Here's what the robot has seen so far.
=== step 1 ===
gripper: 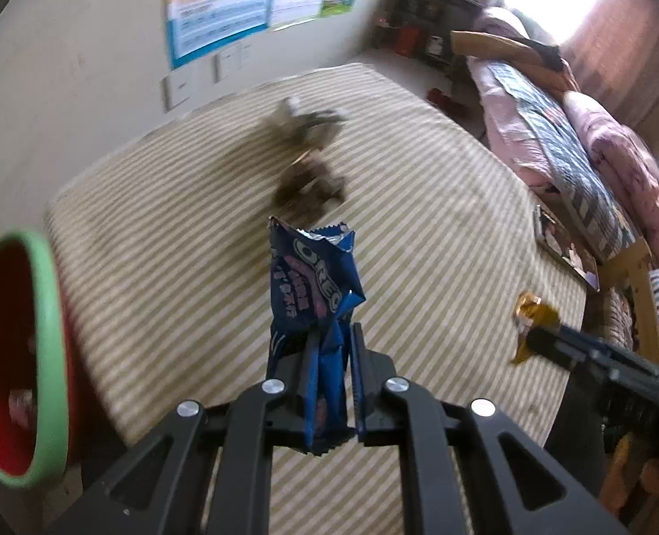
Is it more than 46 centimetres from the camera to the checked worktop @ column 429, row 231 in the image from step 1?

no

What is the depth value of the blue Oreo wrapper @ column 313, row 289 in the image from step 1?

about 11.5 centimetres

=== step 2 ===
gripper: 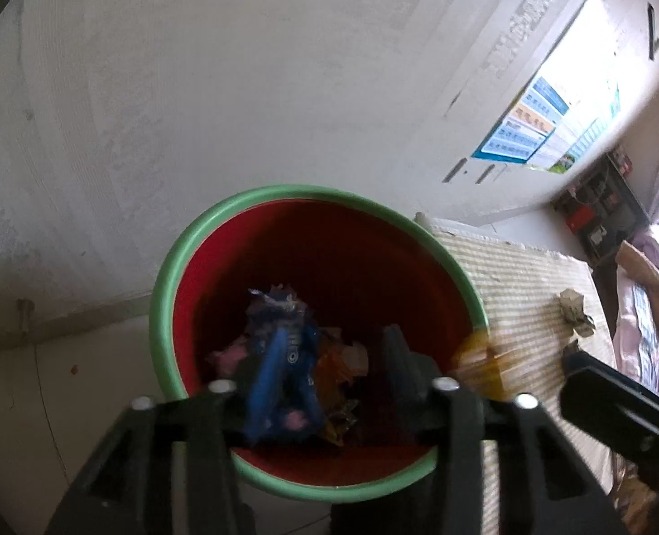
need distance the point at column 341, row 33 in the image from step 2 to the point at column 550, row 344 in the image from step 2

about 46.2 centimetres

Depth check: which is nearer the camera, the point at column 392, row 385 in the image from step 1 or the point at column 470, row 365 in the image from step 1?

the point at column 392, row 385 in the image from step 1

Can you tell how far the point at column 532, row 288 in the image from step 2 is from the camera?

about 31.6 centimetres

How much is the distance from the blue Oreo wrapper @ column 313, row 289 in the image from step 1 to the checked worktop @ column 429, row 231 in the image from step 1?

about 17.6 centimetres

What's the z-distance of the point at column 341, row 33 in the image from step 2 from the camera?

about 22.5 centimetres

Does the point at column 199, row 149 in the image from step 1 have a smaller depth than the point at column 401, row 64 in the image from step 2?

yes

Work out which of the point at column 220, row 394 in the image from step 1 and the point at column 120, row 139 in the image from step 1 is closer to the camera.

the point at column 220, row 394 in the image from step 1

